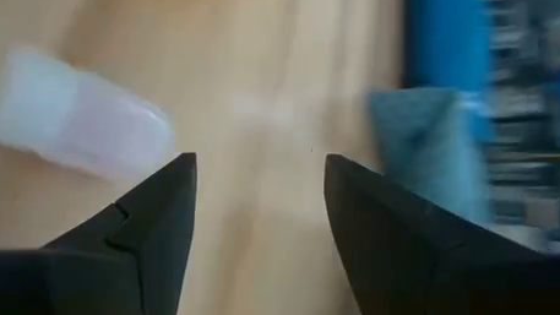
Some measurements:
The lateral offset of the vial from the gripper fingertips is 6.1 centimeters left.
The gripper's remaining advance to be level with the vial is 2.1 centimeters.
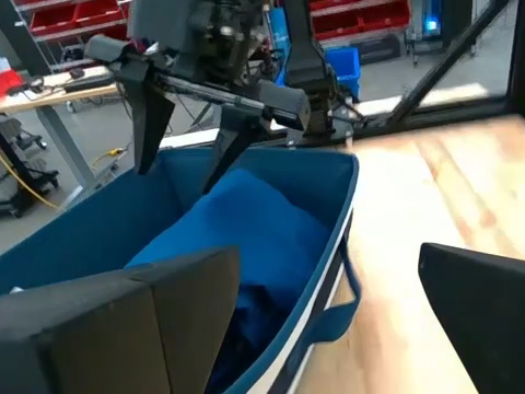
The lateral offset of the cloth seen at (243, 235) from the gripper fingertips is 6.0 centimeters left.
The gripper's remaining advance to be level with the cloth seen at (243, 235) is 17.5 centimeters.
